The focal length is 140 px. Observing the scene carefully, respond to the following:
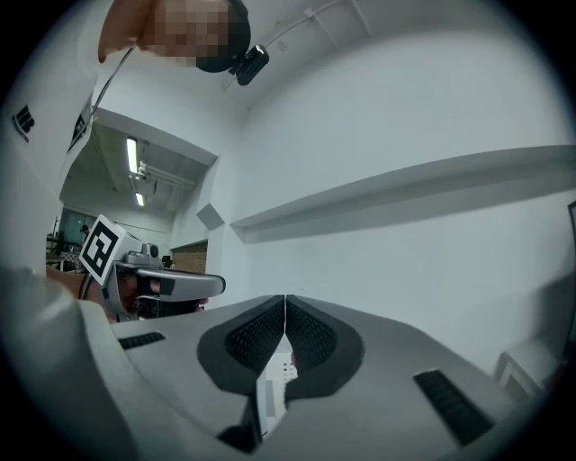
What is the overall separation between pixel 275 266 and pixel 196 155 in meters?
1.195

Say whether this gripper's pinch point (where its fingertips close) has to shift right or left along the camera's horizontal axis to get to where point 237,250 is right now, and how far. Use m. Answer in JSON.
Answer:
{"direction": "left", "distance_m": 0.395}

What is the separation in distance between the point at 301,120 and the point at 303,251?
0.783 metres

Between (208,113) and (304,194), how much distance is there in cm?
136.5

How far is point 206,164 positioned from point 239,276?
3.631 ft

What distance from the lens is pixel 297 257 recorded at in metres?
0.726

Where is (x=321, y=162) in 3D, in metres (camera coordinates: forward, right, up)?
(0.542, 0.147, 0.290)

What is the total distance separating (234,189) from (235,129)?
0.797 m

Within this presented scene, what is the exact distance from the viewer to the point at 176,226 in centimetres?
329.5

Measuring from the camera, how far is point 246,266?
1.011 m

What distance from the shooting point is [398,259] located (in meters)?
0.412

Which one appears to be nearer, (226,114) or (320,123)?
(320,123)

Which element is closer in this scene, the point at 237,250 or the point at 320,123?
the point at 320,123

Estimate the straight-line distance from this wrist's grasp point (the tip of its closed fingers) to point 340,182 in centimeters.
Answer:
47.5

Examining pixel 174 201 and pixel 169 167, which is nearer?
pixel 169 167

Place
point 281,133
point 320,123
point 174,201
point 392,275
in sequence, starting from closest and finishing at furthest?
point 392,275 < point 320,123 < point 281,133 < point 174,201

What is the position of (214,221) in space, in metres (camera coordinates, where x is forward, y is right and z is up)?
(1.057, -0.616, 0.061)

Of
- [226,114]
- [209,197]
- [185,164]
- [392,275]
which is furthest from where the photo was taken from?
[185,164]

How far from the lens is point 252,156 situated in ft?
3.165

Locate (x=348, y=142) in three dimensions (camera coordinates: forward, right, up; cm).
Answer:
(46.7, 24.7, 35.2)

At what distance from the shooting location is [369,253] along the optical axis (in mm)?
491

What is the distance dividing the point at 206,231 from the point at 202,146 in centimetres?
91.6

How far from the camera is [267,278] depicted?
2.777ft

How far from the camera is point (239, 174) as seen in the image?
1.034 metres

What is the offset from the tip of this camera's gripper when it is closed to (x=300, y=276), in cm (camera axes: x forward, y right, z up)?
(58.6, 7.2, -20.0)

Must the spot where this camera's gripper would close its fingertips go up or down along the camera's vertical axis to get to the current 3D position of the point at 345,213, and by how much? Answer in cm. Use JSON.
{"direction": "up", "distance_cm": 12.3}

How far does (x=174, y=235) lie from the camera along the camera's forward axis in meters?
3.441
